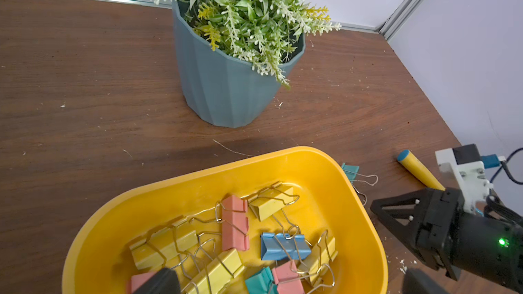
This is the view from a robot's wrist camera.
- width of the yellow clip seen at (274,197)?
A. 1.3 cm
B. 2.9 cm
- B.
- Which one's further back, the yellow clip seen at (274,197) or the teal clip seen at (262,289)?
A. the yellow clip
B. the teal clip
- A.
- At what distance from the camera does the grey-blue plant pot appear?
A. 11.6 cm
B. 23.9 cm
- B.
